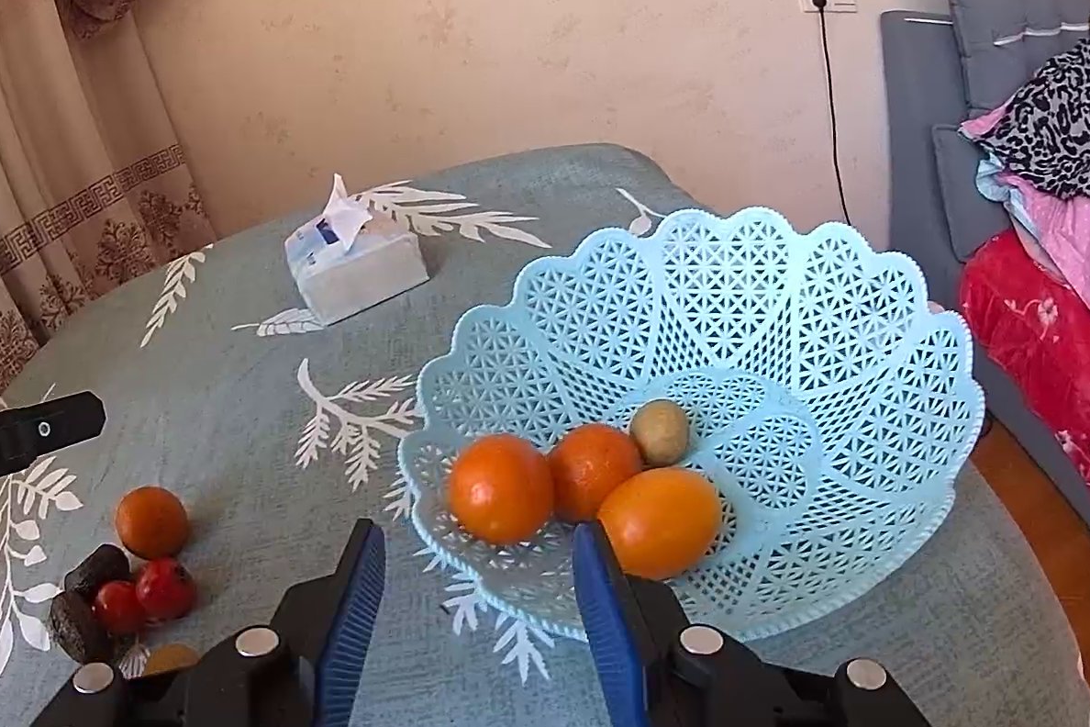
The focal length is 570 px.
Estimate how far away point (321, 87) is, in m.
1.033
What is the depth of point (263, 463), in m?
0.303
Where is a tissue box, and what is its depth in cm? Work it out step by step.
Location: (339, 283)
Edge pixels: (296, 283), (411, 233)
Span in the image = √((411 - 296)² + (283 - 233)²) = 125 px
True span ≈ 9.1 cm
Distance from the camera = focal length × true span / span in the image = 570 × 9.1 / 125 = 41.5 cm
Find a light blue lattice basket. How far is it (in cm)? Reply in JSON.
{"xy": [834, 403], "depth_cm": 20.1}
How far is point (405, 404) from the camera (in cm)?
31.1
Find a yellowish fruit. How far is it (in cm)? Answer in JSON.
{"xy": [661, 424], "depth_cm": 20.9}
